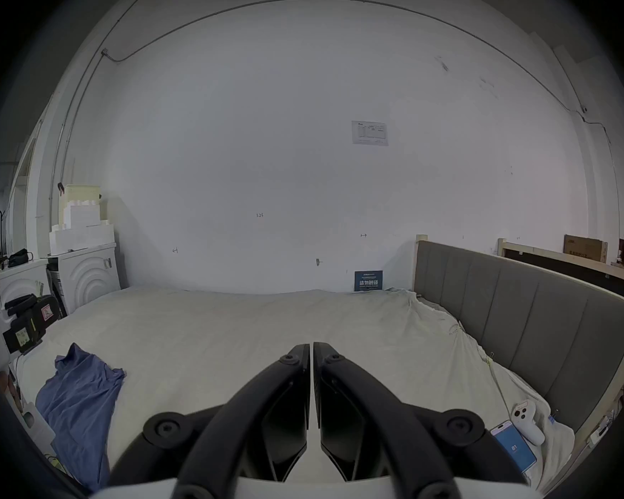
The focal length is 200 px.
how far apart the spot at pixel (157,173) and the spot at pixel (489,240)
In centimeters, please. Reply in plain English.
The Euclidean distance from the spot at pixel (157,173) to the spot at pixel (489,240) measures 252.1 centimeters.
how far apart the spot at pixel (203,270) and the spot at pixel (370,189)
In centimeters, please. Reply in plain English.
The Euclidean distance from the spot at pixel (203,270) to the spot at pixel (370,189) measures 117.3 centimeters.
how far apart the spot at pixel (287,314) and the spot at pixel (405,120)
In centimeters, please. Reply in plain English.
The Euclidean distance from the spot at pixel (287,314) to the spot at pixel (405,120) measures 136.6 centimeters.
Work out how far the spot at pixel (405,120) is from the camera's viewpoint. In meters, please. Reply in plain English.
From where the picture was taken, the spot at pixel (405,120) is about 1.069 meters away.
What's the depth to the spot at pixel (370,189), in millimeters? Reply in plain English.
The camera is separated from the spot at pixel (370,189) by 1140 millimeters.
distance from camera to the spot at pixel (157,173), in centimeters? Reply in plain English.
The estimated depth of the spot at pixel (157,173) from the camera is 113.3 centimeters.
